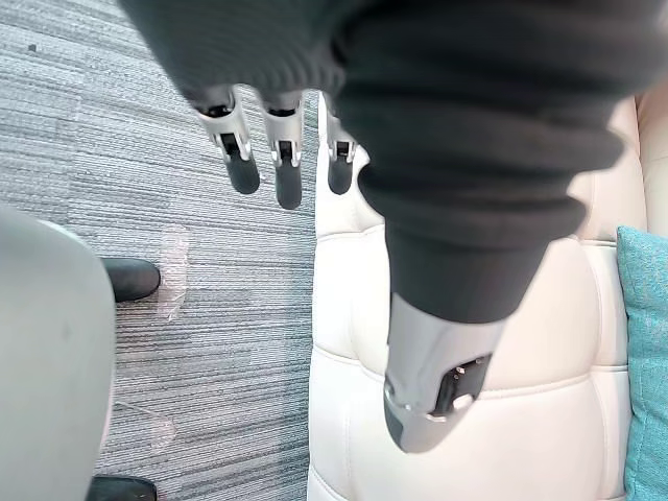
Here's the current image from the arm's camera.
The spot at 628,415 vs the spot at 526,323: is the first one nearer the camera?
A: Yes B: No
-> B
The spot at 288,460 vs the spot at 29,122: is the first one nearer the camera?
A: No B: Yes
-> A
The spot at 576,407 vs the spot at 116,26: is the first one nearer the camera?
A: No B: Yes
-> B
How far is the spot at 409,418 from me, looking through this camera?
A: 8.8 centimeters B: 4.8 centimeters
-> A
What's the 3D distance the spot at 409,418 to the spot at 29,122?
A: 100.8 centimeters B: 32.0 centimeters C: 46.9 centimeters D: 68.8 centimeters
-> D
